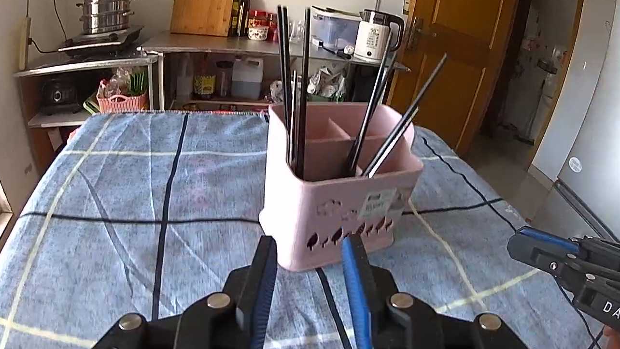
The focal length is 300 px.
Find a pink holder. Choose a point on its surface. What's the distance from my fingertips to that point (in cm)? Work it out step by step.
Where the fingertips would meet: pixel (307, 244), depth ~ 13.1 cm
Pink holder: pixel (308, 217), depth ~ 25.6 cm
Forward = object depth - fingertip depth = 25.6 - 13.1 = 12.5 cm
Right of the fingertips ~ 0.1 cm
Down from the fingertips ~ 0.9 cm
Straight-line distance = sqrt(forward**2 + right**2 + down**2) = sqrt(12.5**2 + 0.1**2 + 0.9**2) = 12.5 cm
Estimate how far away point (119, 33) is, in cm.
96.8
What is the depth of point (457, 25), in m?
1.338
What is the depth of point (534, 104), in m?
3.012
